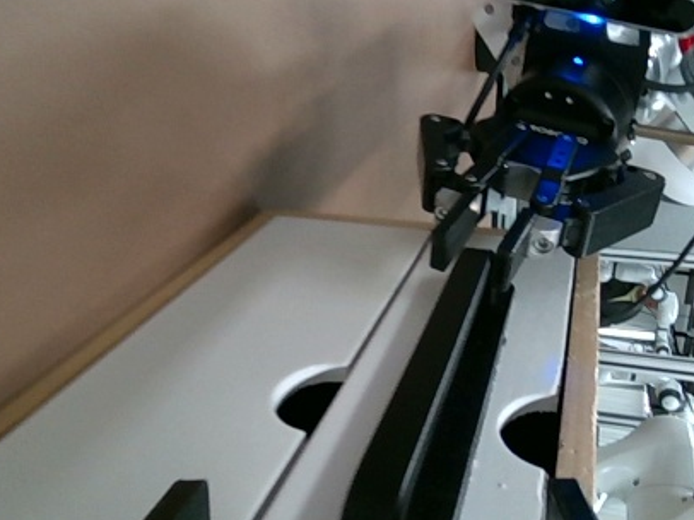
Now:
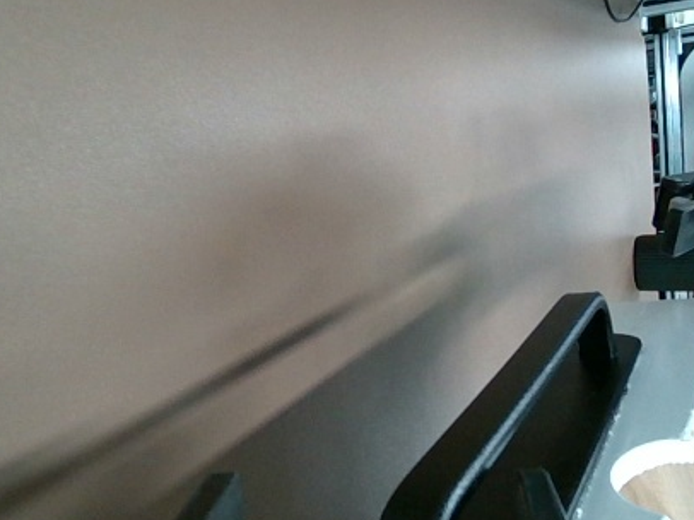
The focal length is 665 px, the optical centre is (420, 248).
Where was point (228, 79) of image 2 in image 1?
out of view
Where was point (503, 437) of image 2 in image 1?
moved
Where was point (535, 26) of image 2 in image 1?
out of view
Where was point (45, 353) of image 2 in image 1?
out of view
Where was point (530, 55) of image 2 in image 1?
out of view
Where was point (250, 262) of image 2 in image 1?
out of view
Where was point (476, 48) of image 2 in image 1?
out of view
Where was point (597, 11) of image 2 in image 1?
out of view
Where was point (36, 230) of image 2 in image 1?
out of view
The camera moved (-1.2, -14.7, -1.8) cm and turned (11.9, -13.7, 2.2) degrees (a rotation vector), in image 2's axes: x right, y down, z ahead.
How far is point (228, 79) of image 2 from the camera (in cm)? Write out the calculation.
Match in image 1: out of view, so can't triangulate
Estimated depth ≈ 28.0 cm
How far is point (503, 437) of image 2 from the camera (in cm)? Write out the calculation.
Match in image 1: it moved, so can't triangulate
Estimated depth ≈ 18.1 cm
